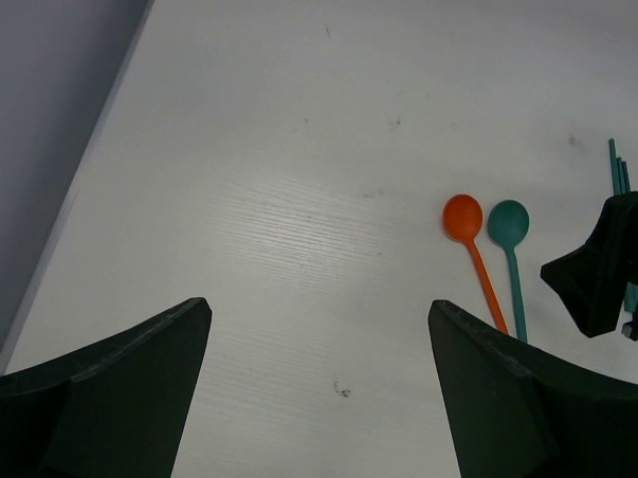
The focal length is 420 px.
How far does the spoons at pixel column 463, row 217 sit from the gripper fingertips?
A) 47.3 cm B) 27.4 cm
B) 27.4 cm
